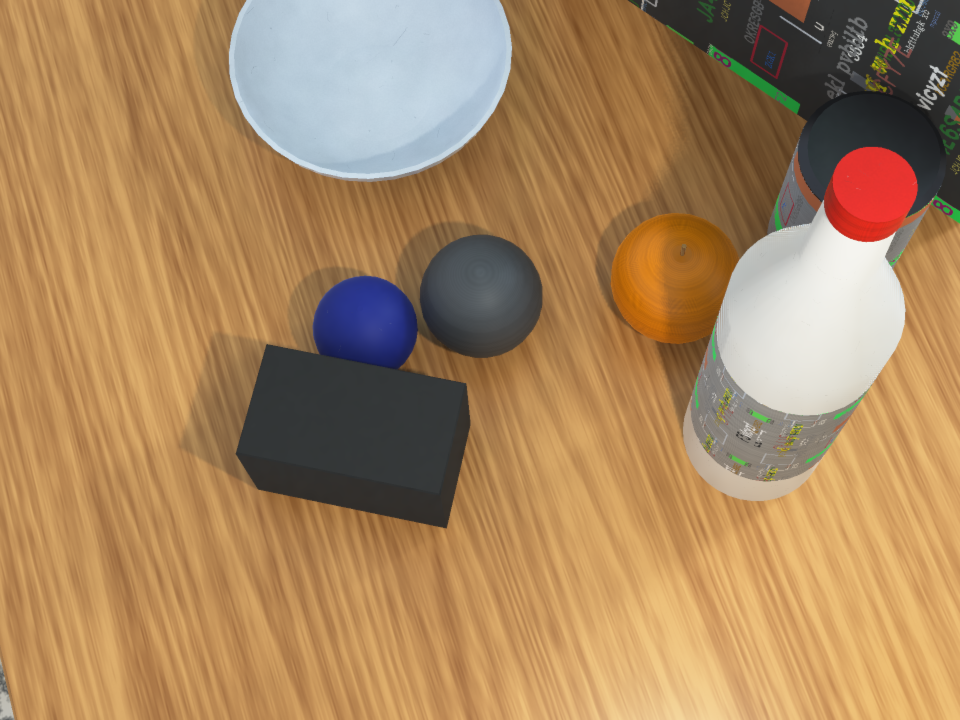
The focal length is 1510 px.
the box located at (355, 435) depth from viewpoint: 752 millimeters.
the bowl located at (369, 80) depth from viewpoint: 897 millimeters.
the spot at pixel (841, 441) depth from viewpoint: 818 millimeters.
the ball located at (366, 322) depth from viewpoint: 788 millimeters.
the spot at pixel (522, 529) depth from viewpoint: 805 millimeters.
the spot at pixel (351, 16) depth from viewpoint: 905 millimeters.
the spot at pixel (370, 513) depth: 811 millimeters.
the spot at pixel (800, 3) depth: 798 millimeters.
